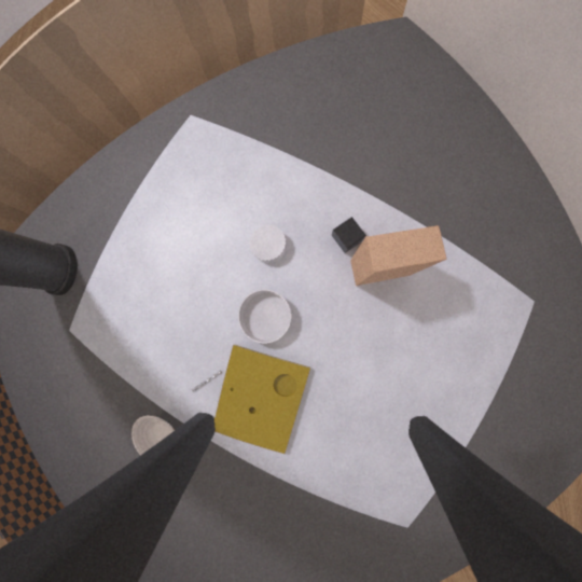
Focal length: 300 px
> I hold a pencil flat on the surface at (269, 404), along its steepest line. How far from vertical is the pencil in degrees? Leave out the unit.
90
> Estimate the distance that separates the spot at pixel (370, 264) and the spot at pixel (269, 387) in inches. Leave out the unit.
8.2
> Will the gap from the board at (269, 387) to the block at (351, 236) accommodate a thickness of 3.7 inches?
yes
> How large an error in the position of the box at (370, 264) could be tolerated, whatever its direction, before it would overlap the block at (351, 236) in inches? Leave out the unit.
0.5
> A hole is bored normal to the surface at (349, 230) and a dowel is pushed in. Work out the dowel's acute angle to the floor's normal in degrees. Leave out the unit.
0
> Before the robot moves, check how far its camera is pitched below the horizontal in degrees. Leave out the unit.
84
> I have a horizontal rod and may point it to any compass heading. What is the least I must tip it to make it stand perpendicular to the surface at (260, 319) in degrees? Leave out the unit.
90
